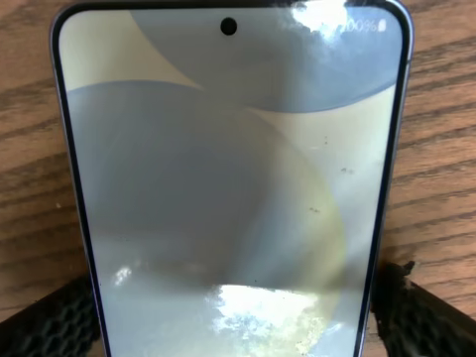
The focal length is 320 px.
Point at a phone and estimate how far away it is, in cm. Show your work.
Pixel: (232, 97)
Edges: (73, 178), (389, 178)
Size in pixels = 389 - 73 = 316 px
Actual size: about 7.4 cm
Distance = focal length * actual size / size in pixels = 320 * 7.4 / 316 = 7.5 cm
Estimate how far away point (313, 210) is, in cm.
7.8
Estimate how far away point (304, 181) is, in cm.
7.5
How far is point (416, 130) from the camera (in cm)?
8.1
